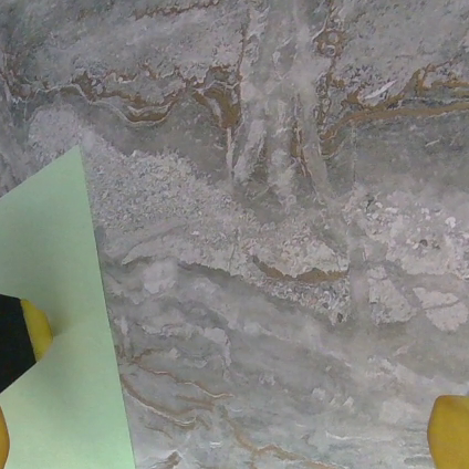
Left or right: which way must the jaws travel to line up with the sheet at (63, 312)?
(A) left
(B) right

A

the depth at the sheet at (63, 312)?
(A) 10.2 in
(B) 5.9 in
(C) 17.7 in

A

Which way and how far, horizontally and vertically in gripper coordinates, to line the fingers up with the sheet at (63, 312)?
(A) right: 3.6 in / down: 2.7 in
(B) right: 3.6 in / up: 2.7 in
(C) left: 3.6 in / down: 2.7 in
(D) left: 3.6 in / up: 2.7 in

C

